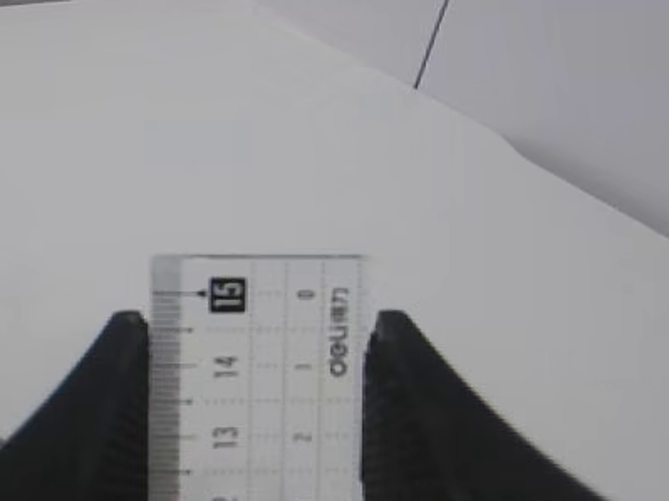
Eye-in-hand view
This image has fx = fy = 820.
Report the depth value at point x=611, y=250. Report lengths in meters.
Approximately 0.710 meters.
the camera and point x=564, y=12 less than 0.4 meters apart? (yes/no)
no
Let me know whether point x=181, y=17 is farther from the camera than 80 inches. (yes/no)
no
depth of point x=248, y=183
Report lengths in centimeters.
Estimated at 63.6 centimeters.
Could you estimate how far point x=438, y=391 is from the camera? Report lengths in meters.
Close to 0.096 meters.
